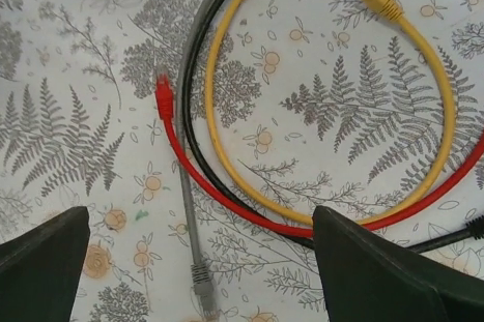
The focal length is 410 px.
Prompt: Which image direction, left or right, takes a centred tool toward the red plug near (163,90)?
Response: left

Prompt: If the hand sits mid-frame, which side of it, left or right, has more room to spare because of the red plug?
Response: right

